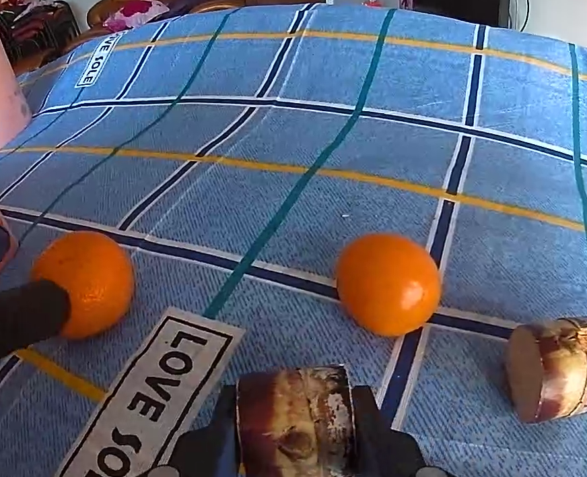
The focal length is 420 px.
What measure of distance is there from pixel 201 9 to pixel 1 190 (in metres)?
3.225

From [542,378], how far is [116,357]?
0.497 feet

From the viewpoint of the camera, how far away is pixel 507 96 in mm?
257

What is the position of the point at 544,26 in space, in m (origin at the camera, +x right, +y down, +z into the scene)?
(0.894, -0.802, 1.158)

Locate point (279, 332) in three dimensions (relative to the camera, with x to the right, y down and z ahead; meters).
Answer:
(-0.005, 0.035, 0.153)

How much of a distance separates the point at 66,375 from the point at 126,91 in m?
0.309

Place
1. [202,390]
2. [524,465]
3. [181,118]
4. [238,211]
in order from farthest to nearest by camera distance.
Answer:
[181,118] → [238,211] → [202,390] → [524,465]

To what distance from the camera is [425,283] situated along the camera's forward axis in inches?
5.24

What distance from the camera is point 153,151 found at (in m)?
0.278

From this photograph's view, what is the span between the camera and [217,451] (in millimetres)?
79

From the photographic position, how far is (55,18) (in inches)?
119.20

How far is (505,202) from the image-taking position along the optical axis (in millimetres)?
199

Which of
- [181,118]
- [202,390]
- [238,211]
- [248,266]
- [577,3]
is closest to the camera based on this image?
[202,390]

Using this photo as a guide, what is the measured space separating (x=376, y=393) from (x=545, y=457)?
63mm

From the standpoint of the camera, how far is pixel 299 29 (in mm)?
329

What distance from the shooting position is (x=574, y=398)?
0.317ft

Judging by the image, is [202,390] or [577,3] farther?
[577,3]

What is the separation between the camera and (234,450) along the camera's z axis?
0.292 ft

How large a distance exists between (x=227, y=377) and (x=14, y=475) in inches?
3.73

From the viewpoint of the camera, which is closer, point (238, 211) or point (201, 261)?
point (201, 261)

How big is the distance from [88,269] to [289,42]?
10.45 inches

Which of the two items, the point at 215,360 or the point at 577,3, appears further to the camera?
the point at 577,3

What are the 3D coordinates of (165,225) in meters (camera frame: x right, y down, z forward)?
(-0.066, -0.008, 0.209)
